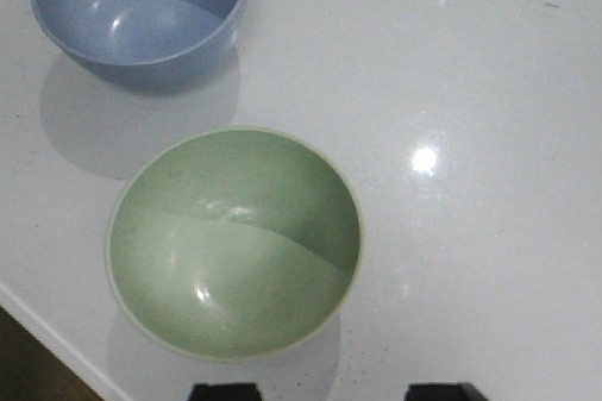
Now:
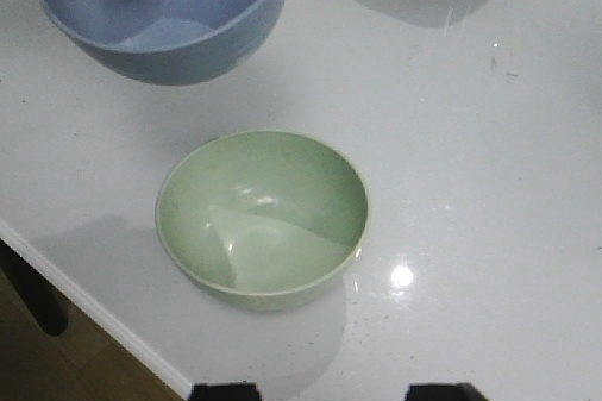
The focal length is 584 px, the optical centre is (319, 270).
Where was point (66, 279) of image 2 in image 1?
[22, 308]
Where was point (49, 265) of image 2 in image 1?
[2, 292]
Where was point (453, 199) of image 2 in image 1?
[470, 188]
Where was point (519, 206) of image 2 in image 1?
[549, 194]
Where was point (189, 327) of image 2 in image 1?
[163, 367]
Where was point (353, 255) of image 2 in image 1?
[342, 306]
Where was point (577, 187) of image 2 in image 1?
out of view
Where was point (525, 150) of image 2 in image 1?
[560, 116]
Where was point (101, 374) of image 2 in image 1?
hidden
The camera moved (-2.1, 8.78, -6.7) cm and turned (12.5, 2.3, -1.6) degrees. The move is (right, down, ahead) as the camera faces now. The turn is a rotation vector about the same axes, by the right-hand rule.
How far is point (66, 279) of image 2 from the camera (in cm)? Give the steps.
In image 1: (22, 308)
Lens distortion: small
With the camera's turn undone = (22, 308) rotated by (-12.5, -2.3, 1.6) degrees = (-23, 433)
Disparity in y = 433 - 279 = 154 px
Pixels from centre = 433 - 270 = 163 px
Depth = (focal length × move down - pixels from centre × move ahead) / disparity = (584 × 8.78 - 163 × (-6.7)) / 154 = (5127.52 - (-1092.1)) / 154 = 6219.62 / 154 = 40.4 cm
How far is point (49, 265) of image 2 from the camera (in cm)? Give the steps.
In image 1: (2, 292)
Lens distortion: small
With the camera's turn undone = (2, 292) rotated by (-12.5, -2.3, 1.6) degrees = (-42, 415)
Disparity in y = 415 - 265 = 150 px
Pixels from centre = 415 - 270 = 145 px
Depth = (focal length × move down - pixels from centre × move ahead) / disparity = (584 × 8.78 - 145 × (-6.7)) / 150 = (5127.52 - (-971.5)) / 150 = 6099.02 / 150 = 40.7 cm
